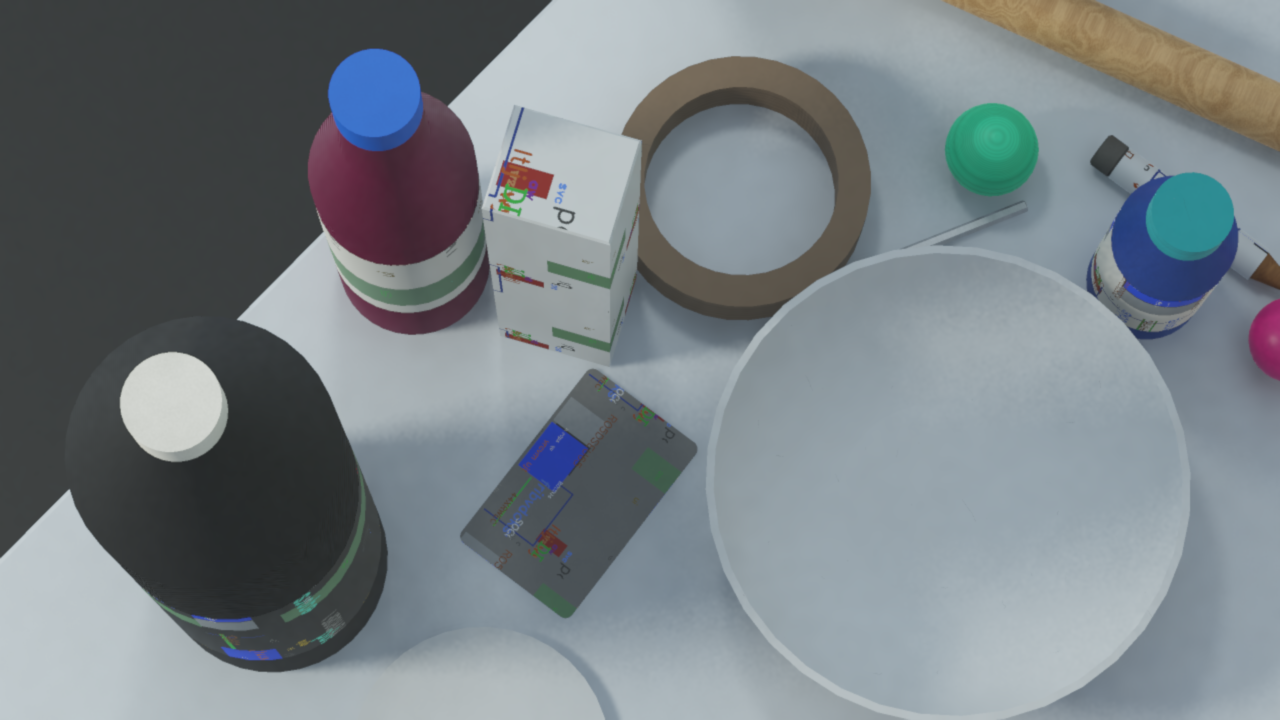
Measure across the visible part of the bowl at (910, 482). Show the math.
Real size ~ 18.2 cm
Edge pixels: (706, 482), (1189, 482)
Size in pixels = 1189 - 706 = 483 px
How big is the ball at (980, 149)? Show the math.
Real size ~ 3.6 cm
Edge pixels: (945, 149), (1038, 149)
Size in pixels = 1038 - 945 = 93 px
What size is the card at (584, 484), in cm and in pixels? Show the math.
Real size ~ 8.5 cm
Edge pixels: (512, 579), (645, 406)
Size in pixels = sqrt((645 - 512)**2 + (579 - 406)**2) = 218 px
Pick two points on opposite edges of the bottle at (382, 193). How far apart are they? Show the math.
Real size ~ 5.8 cm
Edge pixels: (316, 207), (478, 175)
Size in pixels = sqrt((478 - 316)**2 + (207 - 175)**2) = 165 px
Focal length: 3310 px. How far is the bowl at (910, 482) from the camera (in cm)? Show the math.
Depth = focal length * real size / size in pixels = 3310 * 18.2 / 483 = 124.7 cm
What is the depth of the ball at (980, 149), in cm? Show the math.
Depth = focal length * real size / size in pixels = 3310 * 3.6 / 93 = 128.1 cm
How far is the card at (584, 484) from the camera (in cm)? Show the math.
Depth = focal length * real size / size in pixels = 3310 * 8.5 / 218 = 129.1 cm
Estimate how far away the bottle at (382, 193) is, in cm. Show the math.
Depth = focal length * real size / size in pixels = 3310 * 5.8 / 165 = 116.4 cm
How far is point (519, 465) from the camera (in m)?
1.290
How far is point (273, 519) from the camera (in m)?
1.033
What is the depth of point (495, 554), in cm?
128.2
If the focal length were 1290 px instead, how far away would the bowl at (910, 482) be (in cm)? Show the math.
Depth = focal length * real size / size in pixels = 1290 * 18.2 / 483 = 48.6 cm
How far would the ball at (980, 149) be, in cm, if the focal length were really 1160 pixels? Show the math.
Depth = focal length * real size / size in pixels = 1160 * 3.6 / 93 = 44.9 cm
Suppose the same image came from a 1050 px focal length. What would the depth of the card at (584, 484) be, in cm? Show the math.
Depth = focal length * real size / size in pixels = 1050 * 8.5 / 218 = 40.9 cm
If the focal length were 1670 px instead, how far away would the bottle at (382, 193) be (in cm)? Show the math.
Depth = focal length * real size / size in pixels = 1670 * 5.8 / 165 = 58.7 cm
